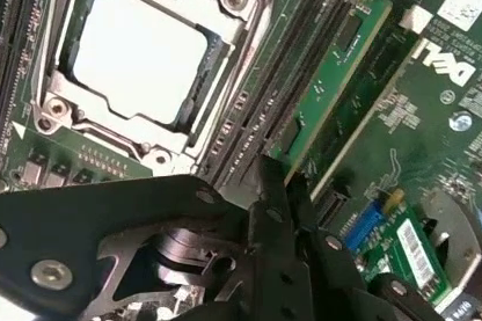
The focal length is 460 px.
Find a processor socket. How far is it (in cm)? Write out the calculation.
Pixel: (160, 28)
Opposite edges: (54, 34), (244, 71)
Size in the image = sqrt((244 - 54)**2 + (71 - 34)**2) = 194 px
Real size ~ 7.3 cm
Depth = focal length * real size / size in the image = 460 * 7.3 / 194 = 17.3 cm
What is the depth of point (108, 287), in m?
0.096
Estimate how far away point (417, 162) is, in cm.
18.9
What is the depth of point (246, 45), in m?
0.169
